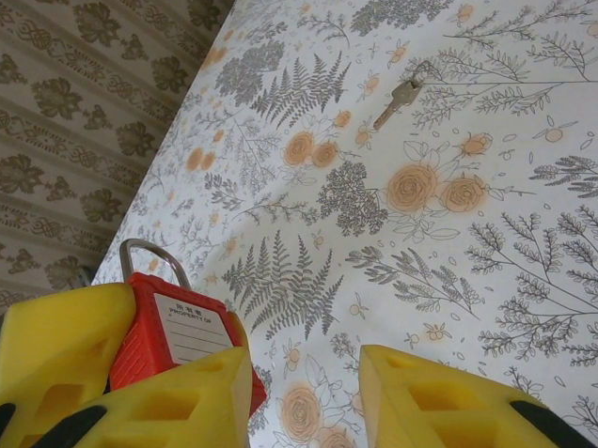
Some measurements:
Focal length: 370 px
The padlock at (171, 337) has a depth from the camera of 4.0 inches.
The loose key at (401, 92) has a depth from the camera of 12.7 inches.
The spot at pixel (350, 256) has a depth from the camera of 11.9 inches.
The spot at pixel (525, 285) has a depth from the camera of 8.4 inches.
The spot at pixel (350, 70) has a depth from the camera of 15.0 inches.
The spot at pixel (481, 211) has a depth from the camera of 9.6 inches.
